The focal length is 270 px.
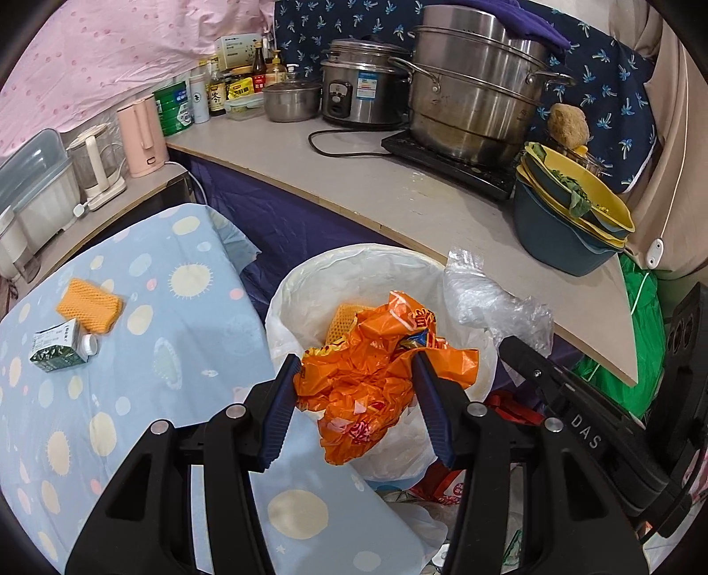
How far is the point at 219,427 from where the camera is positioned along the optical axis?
6.4cm

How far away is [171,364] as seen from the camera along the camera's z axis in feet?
0.816

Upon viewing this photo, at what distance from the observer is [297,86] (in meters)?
0.612

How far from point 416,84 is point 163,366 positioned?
1.977 ft

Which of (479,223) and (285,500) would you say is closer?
(285,500)

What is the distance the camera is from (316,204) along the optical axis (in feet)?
1.397

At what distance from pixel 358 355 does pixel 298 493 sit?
0.595 ft

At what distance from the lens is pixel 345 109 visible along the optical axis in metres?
0.600

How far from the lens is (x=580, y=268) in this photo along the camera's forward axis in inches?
13.02

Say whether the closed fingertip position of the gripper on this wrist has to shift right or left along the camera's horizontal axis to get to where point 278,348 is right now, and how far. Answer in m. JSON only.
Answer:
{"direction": "left", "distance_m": 0.073}

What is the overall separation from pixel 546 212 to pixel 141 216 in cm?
88.0

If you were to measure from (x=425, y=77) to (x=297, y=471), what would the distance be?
0.600 m

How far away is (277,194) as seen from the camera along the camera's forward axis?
589mm

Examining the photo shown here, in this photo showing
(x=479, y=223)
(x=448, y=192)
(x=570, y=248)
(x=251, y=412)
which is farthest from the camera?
(x=448, y=192)

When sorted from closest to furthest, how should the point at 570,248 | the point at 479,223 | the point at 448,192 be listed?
1. the point at 570,248
2. the point at 479,223
3. the point at 448,192

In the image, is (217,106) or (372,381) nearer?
(372,381)

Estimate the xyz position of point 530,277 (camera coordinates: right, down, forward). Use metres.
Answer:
(0.255, -0.013, 0.338)

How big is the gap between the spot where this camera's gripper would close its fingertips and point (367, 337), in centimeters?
1.9

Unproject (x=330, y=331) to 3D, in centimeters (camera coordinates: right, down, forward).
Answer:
(-4.0, 7.1, 43.0)

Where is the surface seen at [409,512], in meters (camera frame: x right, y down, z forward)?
(0.071, 0.296, 0.261)

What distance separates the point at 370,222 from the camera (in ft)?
1.264

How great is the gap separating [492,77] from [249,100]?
711 mm

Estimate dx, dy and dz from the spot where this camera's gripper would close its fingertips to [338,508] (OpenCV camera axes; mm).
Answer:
(-15, 165, 56)

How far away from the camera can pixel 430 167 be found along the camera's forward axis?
0.482m

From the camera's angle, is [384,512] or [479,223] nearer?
[384,512]

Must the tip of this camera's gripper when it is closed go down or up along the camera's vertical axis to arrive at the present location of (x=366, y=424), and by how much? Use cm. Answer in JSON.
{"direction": "down", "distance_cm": 2.4}

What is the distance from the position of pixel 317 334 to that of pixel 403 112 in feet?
2.163
